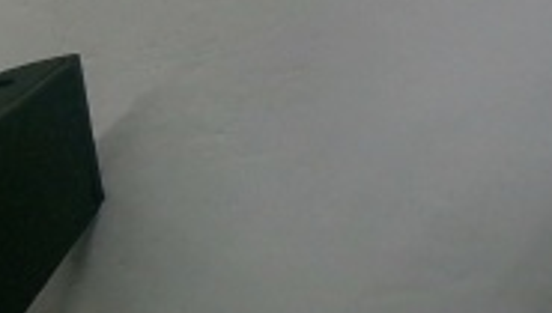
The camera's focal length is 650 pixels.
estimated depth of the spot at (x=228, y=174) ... 10.0 cm.
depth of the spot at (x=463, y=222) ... 9.4 cm.
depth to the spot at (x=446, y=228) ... 9.4 cm.
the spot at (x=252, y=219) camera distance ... 9.8 cm.
